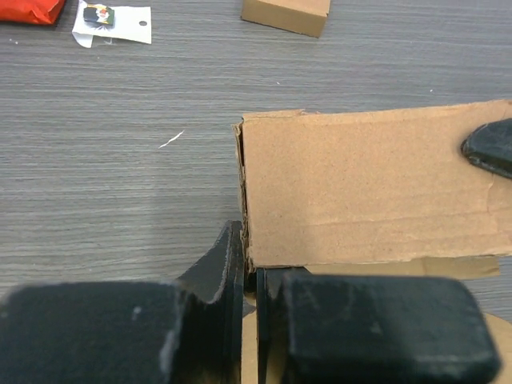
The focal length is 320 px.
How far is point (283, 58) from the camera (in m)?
0.305
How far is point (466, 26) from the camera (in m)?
0.351
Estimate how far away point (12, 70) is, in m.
0.269
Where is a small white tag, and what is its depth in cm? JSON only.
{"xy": [132, 22], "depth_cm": 30.2}
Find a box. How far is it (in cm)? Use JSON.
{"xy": [299, 16], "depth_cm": 30.2}
